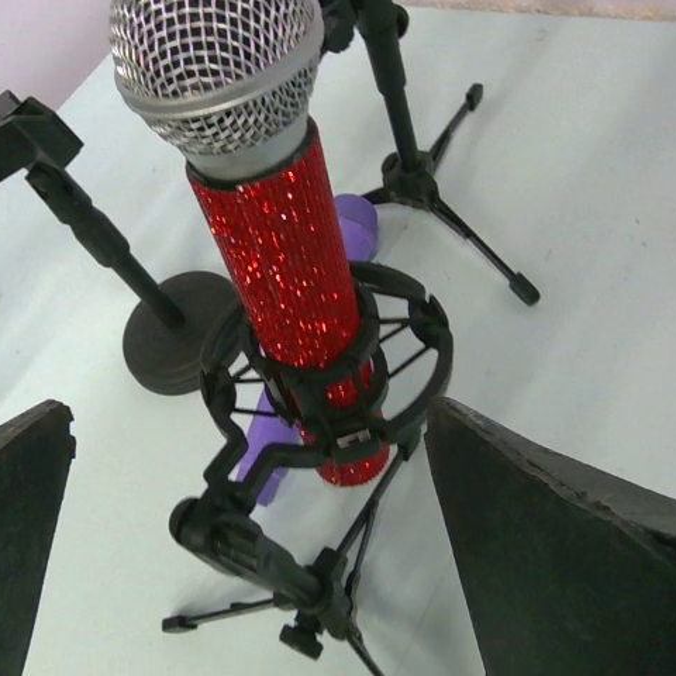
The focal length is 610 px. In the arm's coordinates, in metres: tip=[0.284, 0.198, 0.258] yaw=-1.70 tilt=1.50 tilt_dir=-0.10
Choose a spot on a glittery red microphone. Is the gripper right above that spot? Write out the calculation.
Glittery red microphone: at (213, 57)
Going straight down, the gripper lands at: (418, 605)
Error right in the image ≈ 0.016 m (measured parallel to the ground, though from here the point appears left of the landing spot)
Error up in the image ≈ 0.053 m
Image right, in the arm's axes = (cos(yaw), sin(yaw)) = (cos(-1.70), sin(-1.70)) = (-0.129, -0.992)
Image up, in the arm's axes = (-sin(yaw), cos(yaw)) = (0.992, -0.129)
Move = error right × image right + error up × image up = 0.016 × (-0.129, -0.992) + 0.053 × (0.992, -0.129) = (0.051, -0.023) m
Goal = tip + move = (0.284, 0.198) + (0.051, -0.023) = (0.335, 0.175) m
Length of the move = √(0.051² + (-0.023)²) = 0.056 m
Lined up (within 0.02 m)? 0.056 ≥ 0.02, so no
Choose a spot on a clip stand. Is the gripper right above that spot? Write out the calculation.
Clip stand: at (19, 141)
Going straight down, the gripper lands at: (418, 605)
Error right in the image ≈ -0.140 m
Error up in the image ≈ 0.197 m
Image right, in the arm's axes = (cos(yaw), sin(yaw)) = (cos(-1.70), sin(-1.70)) = (-0.129, -0.992)
Image up, in the arm's axes = (-sin(yaw), cos(yaw)) = (0.992, -0.129)
Move = error right × image right + error up × image up = -0.140 × (-0.129, -0.992) + 0.197 × (0.992, -0.129) = (0.213, 0.113) m
Goal = tip + move = (0.284, 0.198) + (0.213, 0.113) = (0.497, 0.311) m
Length of the move = √(0.213² + 0.113²) = 0.241 m
Lined up (within 0.02 m)? 0.241 ≥ 0.02, so no
